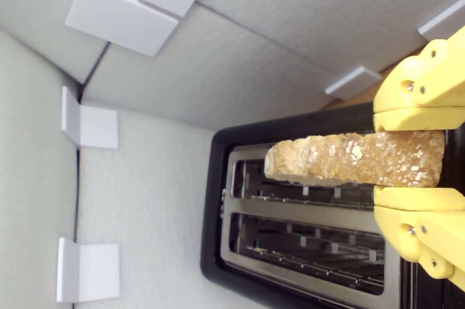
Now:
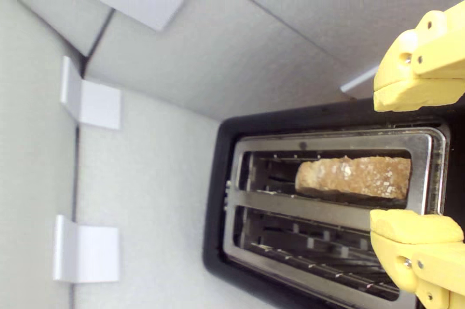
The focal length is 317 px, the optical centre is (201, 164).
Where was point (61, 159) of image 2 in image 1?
[62, 184]
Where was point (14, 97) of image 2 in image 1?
[14, 132]
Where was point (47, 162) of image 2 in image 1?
[50, 189]
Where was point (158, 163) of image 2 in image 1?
[155, 178]
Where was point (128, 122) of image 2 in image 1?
[122, 141]
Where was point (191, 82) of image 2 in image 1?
[179, 98]
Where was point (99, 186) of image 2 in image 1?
[100, 206]
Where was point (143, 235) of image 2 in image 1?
[146, 248]
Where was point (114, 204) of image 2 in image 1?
[116, 221]
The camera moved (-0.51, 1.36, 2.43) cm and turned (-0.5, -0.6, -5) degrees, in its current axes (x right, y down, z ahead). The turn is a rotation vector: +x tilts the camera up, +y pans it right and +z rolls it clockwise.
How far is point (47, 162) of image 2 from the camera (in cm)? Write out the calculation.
Match in image 1: (50, 189)
Lens distortion: small
Corrected for the turn = (50, 189) rotated by (0.5, 0.6, 5) degrees = (53, 173)
Shift in y = 173 - 162 = 11 px
Pixels from centre = 173 - 164 = 9 px
Depth = (focal length * move down - pixels from centre * move ahead) / shift = (317 * 1.36 - 9 * 2.43) / 11 = (431.12 - 21.87) / 11 = 409.25 / 11 = 37.2 cm
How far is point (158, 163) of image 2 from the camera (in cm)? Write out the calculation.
Match in image 1: (155, 178)
Lens distortion: small
Corrected for the turn = (155, 178) rotated by (0.5, 0.6, 5) degrees = (157, 171)
Shift in y = 171 - 163 = 8 px, too small to triangulate
Depth ~ 50.6 cm
